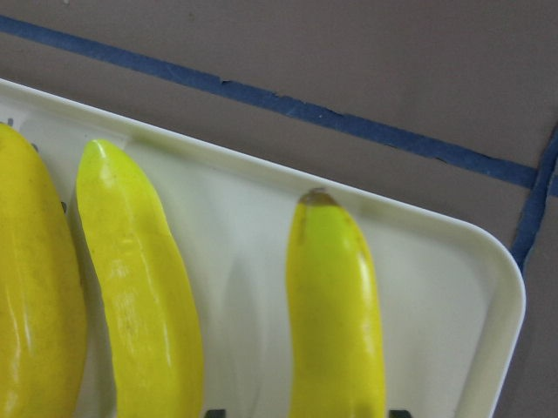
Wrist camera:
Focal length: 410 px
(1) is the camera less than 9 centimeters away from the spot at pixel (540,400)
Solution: No
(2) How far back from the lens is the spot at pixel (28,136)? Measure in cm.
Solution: It's roughly 23.3 centimeters from the lens.
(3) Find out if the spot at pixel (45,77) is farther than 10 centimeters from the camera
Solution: Yes
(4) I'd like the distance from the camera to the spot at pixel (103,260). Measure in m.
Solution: About 0.187 meters.
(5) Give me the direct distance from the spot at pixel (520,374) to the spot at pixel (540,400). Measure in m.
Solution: Straight line: 0.014 meters.
